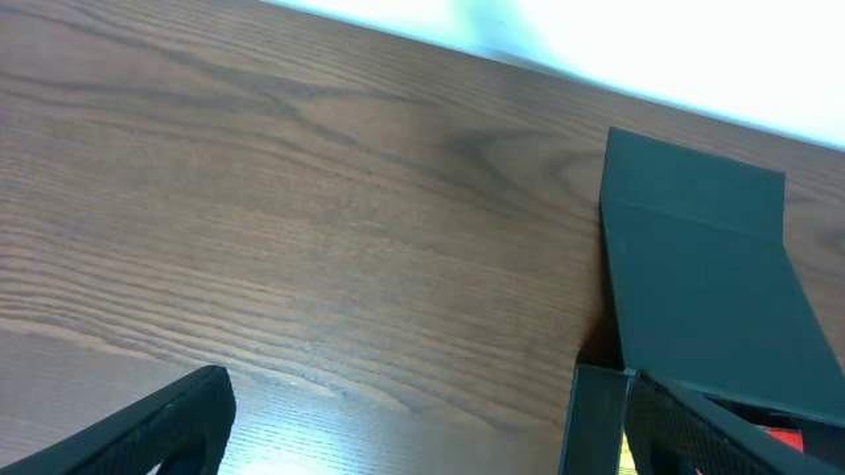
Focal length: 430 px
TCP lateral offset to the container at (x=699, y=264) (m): 0.26 to the right
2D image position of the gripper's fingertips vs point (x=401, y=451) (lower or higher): higher
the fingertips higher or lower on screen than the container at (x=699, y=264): lower
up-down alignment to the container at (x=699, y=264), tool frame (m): 0.13 down
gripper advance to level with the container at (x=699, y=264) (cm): 28
